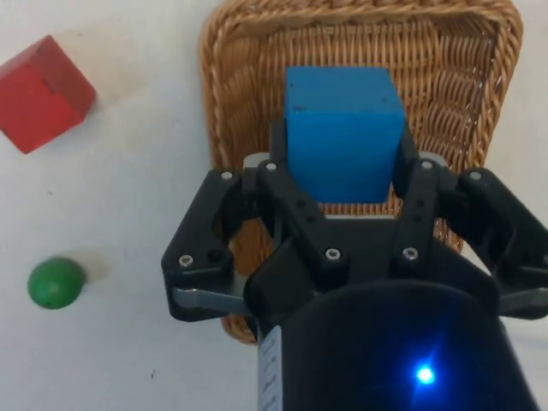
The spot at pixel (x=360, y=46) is 1.5 cm above the table.
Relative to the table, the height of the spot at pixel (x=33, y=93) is 5.0 cm.
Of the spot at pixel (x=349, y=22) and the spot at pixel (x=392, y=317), the spot at pixel (x=349, y=22) is lower.
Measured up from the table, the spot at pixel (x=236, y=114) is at 4.2 cm.
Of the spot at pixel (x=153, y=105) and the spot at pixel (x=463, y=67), the spot at pixel (x=463, y=67) is higher.
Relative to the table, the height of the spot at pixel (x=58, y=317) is 0.0 cm.
